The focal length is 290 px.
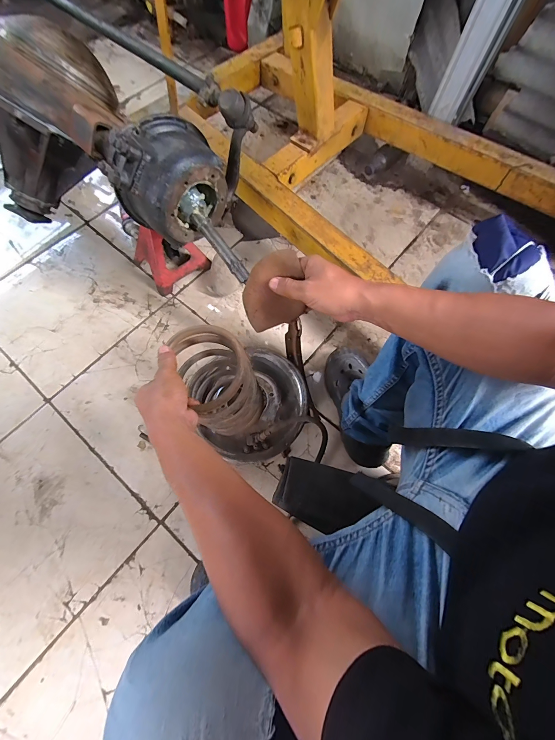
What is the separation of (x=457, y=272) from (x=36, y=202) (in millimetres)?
910

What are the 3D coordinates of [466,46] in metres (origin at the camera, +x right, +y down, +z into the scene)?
(0.466, -0.797, 0.725)

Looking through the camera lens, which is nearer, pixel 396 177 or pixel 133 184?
pixel 133 184

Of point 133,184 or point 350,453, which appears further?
point 350,453

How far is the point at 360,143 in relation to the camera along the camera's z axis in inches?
41.41

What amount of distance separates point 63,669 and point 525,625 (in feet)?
2.486

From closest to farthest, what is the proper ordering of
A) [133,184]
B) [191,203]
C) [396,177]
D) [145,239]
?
[133,184]
[191,203]
[145,239]
[396,177]

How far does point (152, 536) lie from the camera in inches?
24.18

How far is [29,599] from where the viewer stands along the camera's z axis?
571mm

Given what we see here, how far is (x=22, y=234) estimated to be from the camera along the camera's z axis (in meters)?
0.887

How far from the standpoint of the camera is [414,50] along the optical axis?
1.035m

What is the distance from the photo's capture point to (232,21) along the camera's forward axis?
1154 mm

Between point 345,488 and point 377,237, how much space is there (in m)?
0.792

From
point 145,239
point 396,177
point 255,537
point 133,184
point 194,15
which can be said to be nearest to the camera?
point 255,537

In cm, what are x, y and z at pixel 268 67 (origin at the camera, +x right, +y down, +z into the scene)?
(-2.8, -96.9, 94.4)

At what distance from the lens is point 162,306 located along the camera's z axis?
2.692 ft

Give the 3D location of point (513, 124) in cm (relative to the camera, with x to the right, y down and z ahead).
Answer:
(78.9, -81.9, 98.4)

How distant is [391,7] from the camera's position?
98.3 centimetres

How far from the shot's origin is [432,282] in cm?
40.2

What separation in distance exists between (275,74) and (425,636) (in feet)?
4.547

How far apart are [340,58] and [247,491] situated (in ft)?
5.456

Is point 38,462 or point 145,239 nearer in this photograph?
point 38,462

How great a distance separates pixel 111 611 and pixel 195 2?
1.992 metres
